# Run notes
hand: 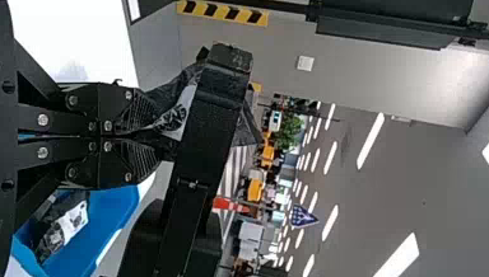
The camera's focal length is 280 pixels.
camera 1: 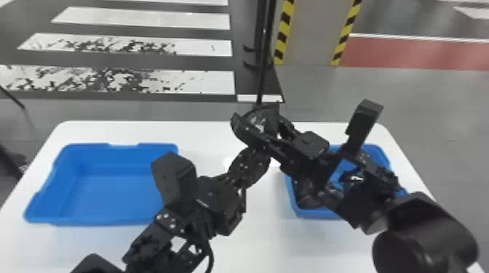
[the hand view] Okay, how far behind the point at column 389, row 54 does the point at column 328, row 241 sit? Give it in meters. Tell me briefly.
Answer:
The point at column 328, row 241 sits 3.06 m further back.
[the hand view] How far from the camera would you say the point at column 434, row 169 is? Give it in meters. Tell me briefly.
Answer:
It's roughly 2.68 m from the lens.
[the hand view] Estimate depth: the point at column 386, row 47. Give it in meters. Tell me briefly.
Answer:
The point at column 386, row 47 sits about 2.13 m away.
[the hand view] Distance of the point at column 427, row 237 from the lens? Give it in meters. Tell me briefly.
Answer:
2.55 m or so.
